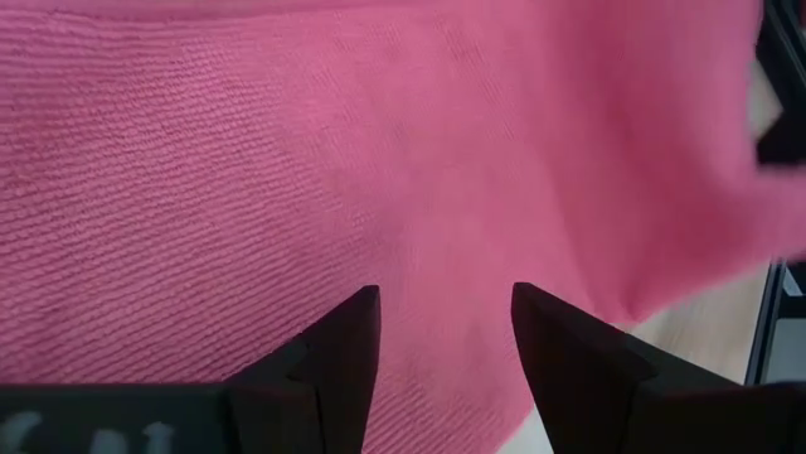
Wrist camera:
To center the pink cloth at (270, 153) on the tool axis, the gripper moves 47 mm left and 37 mm up.
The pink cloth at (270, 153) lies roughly 62 mm from the fingertips.
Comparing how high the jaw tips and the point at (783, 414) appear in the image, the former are higher.
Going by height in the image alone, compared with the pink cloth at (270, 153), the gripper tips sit lower.
